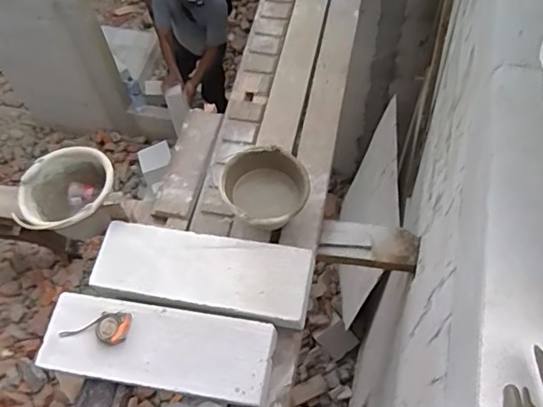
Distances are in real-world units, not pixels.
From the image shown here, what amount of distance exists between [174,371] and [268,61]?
1.149 meters

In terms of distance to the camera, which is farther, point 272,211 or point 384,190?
point 384,190

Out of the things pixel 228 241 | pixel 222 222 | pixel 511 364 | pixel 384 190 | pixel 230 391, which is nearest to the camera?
pixel 511 364

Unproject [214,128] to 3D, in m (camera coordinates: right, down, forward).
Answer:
(-0.202, -0.267, 1.816)

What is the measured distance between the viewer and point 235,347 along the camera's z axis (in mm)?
1331

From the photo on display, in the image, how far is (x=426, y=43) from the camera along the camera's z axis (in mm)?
2584

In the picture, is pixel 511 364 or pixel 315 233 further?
pixel 315 233

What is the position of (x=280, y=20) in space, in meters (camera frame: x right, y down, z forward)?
(0.033, -0.730, 2.024)

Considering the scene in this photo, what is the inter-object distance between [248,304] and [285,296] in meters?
0.101

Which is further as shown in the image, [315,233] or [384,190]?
[384,190]

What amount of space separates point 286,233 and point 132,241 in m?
0.454

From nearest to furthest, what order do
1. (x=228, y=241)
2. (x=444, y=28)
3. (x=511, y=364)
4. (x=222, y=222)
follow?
(x=511, y=364), (x=228, y=241), (x=222, y=222), (x=444, y=28)

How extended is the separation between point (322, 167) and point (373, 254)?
0.324 metres

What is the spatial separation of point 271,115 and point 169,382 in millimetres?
948

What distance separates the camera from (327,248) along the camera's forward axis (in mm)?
1634

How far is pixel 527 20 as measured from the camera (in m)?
0.984

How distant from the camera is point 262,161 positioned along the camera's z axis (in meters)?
1.537

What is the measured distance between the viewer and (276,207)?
5.176 ft

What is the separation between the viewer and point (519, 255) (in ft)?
2.469

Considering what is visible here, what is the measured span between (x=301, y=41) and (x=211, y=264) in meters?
0.984

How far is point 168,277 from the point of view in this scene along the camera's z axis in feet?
4.744

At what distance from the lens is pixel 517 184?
0.805m

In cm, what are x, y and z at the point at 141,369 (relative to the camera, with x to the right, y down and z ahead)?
(-33.9, 43.1, 134.8)
